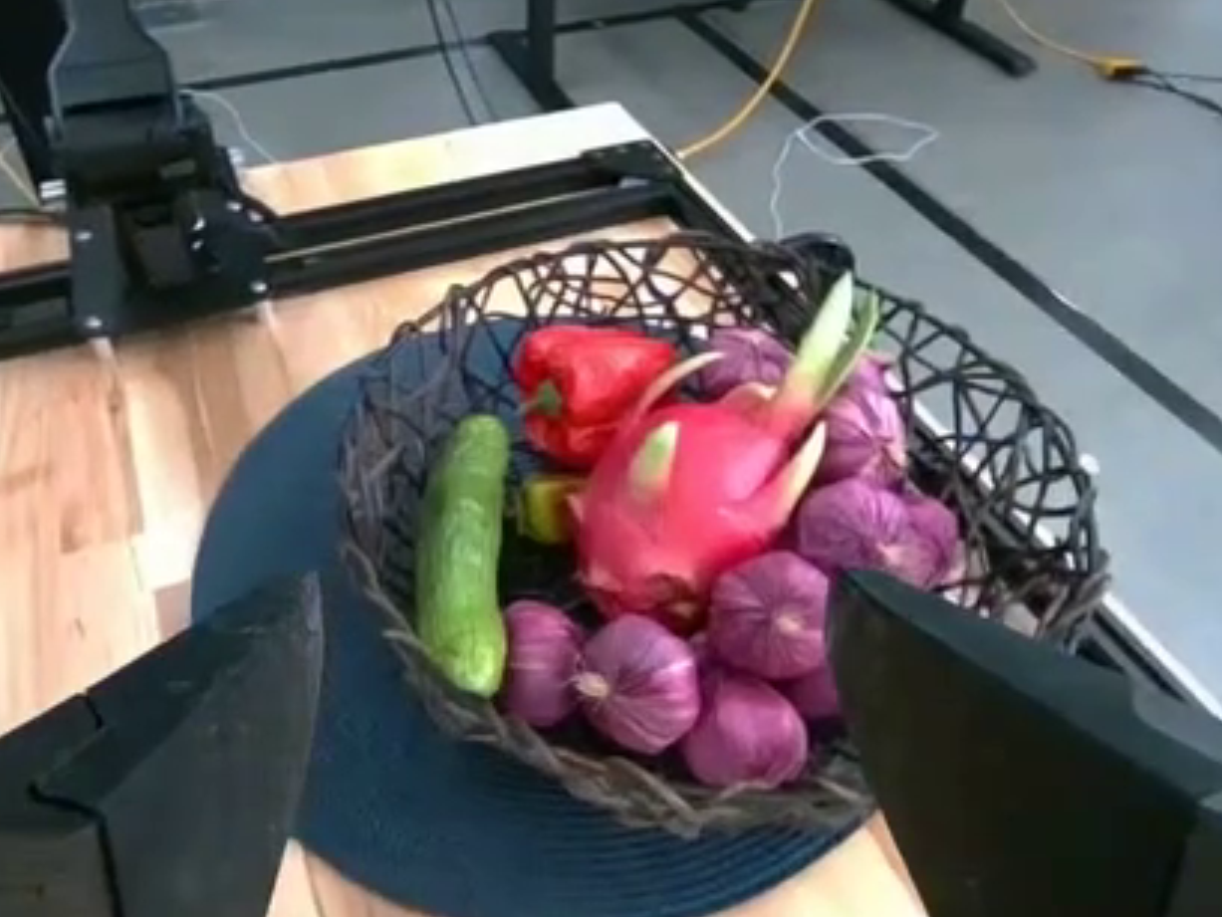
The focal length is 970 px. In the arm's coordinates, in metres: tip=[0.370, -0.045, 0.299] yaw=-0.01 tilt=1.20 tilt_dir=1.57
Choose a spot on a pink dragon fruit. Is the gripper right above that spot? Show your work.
Pink dragon fruit: pixel (694, 494)
Spot straight below the gripper: below the image
Offset right in the image ~ 0.062 m
Offset up in the image ~ 0.205 m
Image right, in the arm's axes = (cos(yaw), sin(yaw)) = (cos(-0.01), sin(-0.01)) = (1.000, -0.010)
Image up, in the arm's axes = (-sin(yaw), cos(yaw)) = (0.010, 1.000)
Move = offset right * image right + offset up * image up = 0.062 * (1.000, -0.010) + 0.205 * (0.010, 1.000) = (0.064, 0.204) m
New position = tip + move = (0.370, -0.045) + (0.064, 0.204) = (0.434, 0.159) m
Length of the move = sqrt(0.064**2 + 0.204**2) = 0.214 m
Lined up (within 0.02 m)? 0.214 >= 0.02, so no
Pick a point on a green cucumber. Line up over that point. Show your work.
Green cucumber: pixel (464, 542)
Spot straight below the gripper: below the image
Offset right in the image ~ -0.030 m
Offset up in the image ~ 0.193 m
Image right, in the arm's axes = (cos(yaw), sin(yaw)) = (cos(-0.01), sin(-0.01)) = (1.000, -0.010)
Image up, in the arm's axes = (-sin(yaw), cos(yaw)) = (0.010, 1.000)
Move = offset right * image right + offset up * image up = -0.030 * (1.000, -0.010) + 0.193 * (0.010, 1.000) = (-0.028, 0.193) m
New position = tip + move = (0.370, -0.045) + (-0.028, 0.193) = (0.342, 0.148) m
Length of the move = sqrt((-0.028)**2 + 0.193**2) = 0.195 m
Lined up already (within 0.02 m)? 0.195 >= 0.02, so no
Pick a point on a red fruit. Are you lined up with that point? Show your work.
Red fruit: pixel (584, 383)
Spot straight below the gripper: below the image
Offset right in the image ~ 0.024 m
Offset up in the image ~ 0.291 m
Image right, in the arm's axes = (cos(yaw), sin(yaw)) = (cos(-0.01), sin(-0.01)) = (1.000, -0.010)
Image up, in the arm's axes = (-sin(yaw), cos(yaw)) = (0.010, 1.000)
Move = offset right * image right + offset up * image up = 0.024 * (1.000, -0.010) + 0.291 * (0.010, 1.000) = (0.027, 0.291) m
New position = tip + move = (0.370, -0.045) + (0.027, 0.291) = (0.397, 0.246) m
Length of the move = sqrt(0.027**2 + 0.291**2) = 0.292 m
Lined up (within 0.02 m)? 0.292 >= 0.02, so no
